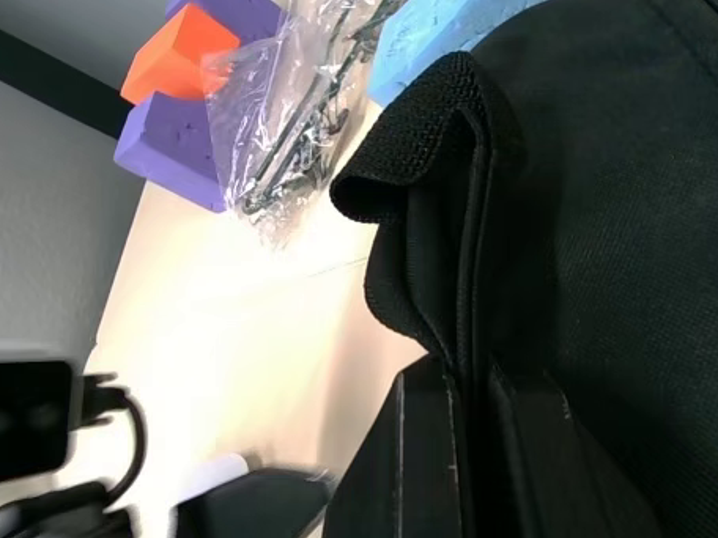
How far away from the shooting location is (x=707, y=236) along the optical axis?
97 millimetres

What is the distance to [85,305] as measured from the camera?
726mm

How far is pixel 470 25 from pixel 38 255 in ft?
1.942

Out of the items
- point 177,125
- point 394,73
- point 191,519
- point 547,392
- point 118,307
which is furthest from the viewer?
point 118,307

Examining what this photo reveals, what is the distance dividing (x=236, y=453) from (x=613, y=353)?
0.300 meters

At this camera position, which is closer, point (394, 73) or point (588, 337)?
point (588, 337)

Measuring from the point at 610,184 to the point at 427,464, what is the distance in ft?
0.235

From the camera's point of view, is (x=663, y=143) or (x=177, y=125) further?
(x=177, y=125)

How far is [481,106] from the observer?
0.100 meters

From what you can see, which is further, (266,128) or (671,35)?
(266,128)

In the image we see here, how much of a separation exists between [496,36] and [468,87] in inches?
2.93

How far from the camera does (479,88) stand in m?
0.100

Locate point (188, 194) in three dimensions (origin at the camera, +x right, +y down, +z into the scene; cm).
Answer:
(-13.5, -5.9, 50.4)

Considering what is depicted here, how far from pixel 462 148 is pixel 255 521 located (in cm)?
13.7

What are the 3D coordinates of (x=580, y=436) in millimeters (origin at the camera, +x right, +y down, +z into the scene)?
(25, 19, 68)

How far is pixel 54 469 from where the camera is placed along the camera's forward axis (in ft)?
0.650

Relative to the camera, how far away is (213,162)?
48.3 cm

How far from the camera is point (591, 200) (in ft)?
0.371

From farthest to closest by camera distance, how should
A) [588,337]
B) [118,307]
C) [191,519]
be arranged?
[118,307] → [191,519] → [588,337]

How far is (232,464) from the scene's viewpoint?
35.2cm

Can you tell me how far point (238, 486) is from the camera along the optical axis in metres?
0.199

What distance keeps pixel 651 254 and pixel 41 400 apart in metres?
0.186

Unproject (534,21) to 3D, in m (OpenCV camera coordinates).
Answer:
(0.046, -0.064, 0.161)
